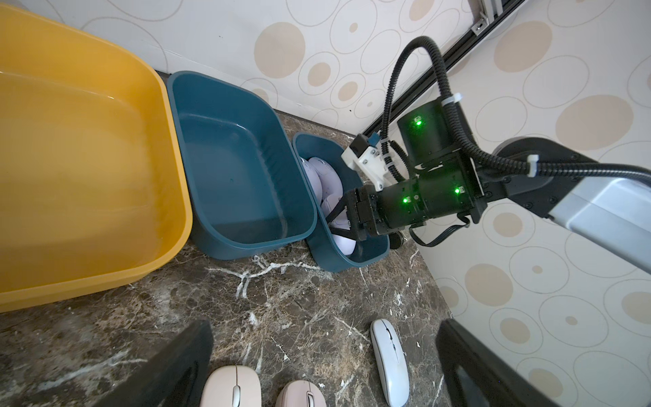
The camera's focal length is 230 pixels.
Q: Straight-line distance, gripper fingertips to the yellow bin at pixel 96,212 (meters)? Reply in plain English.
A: The gap from the gripper tips to the yellow bin is around 0.252 metres.
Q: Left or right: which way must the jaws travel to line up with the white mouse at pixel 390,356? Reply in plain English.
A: For alignment with the white mouse at pixel 390,356, the direction of travel is right.
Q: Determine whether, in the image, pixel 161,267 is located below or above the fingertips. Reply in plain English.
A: Pixel 161,267 appears above the fingertips in the image.
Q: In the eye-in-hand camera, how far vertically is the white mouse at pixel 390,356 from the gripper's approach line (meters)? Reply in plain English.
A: The gripper's vertical error to the white mouse at pixel 390,356, expressed in its own frame, is 0.264 metres down.
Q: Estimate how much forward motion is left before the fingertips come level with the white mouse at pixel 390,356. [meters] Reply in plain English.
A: The approach-axis offset between the TCP and the white mouse at pixel 390,356 is 0.149 metres.
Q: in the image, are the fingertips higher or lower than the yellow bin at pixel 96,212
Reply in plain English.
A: The fingertips are lower in the image.
